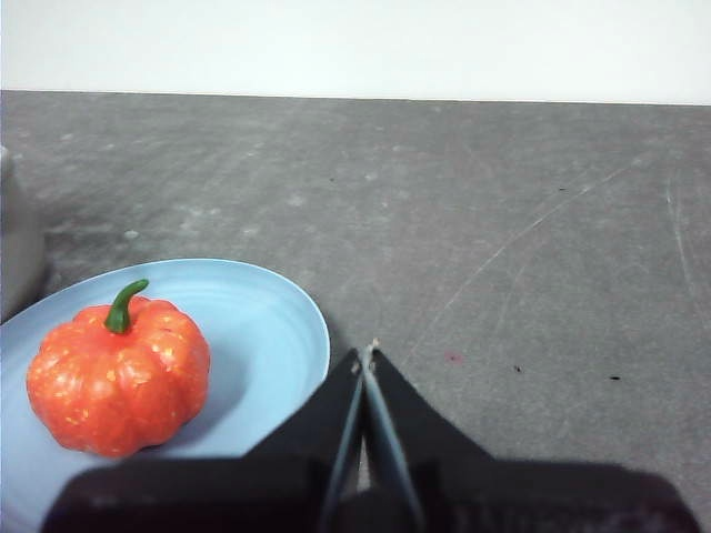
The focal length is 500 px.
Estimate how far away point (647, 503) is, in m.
0.053
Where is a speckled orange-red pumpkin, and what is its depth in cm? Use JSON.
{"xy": [112, 391], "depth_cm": 21.8}
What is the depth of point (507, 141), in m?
0.584
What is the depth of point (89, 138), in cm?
63.4
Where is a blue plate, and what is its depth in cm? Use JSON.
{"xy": [262, 327], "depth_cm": 31.9}
